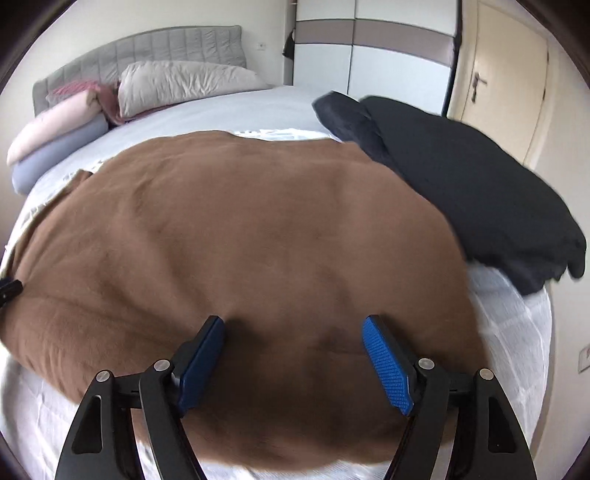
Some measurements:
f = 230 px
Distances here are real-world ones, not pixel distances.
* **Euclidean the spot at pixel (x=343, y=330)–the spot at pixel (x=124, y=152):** 0.370 m
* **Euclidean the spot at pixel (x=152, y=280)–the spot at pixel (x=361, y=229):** 0.134 m
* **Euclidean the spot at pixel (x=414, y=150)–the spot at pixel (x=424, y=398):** 0.320 m
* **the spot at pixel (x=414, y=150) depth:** 0.268 m
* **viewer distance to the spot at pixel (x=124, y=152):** 0.246 m
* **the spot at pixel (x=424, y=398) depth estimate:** 0.051 m
